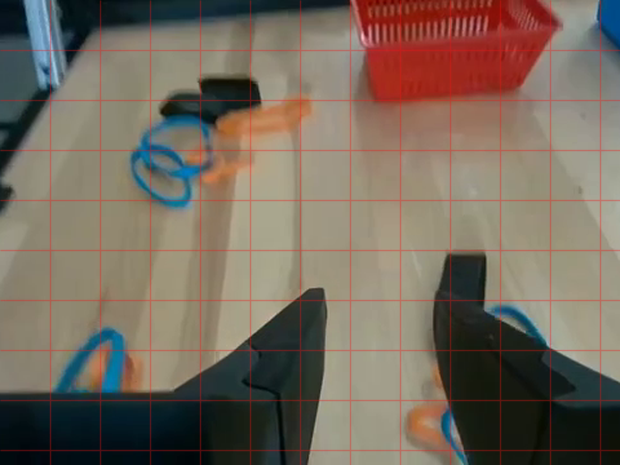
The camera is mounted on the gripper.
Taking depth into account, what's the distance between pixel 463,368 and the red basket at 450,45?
approx. 290mm
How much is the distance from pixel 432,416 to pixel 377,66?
approx. 251mm
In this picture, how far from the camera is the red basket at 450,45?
approx. 307mm
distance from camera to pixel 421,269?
approx. 244mm
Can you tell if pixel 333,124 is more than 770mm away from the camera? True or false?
false
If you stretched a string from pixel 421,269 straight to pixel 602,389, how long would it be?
approx. 189mm
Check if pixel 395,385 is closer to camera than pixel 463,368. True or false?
false
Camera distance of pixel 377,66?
approx. 322mm
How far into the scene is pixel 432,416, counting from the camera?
approx. 192mm
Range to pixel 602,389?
approx. 57mm
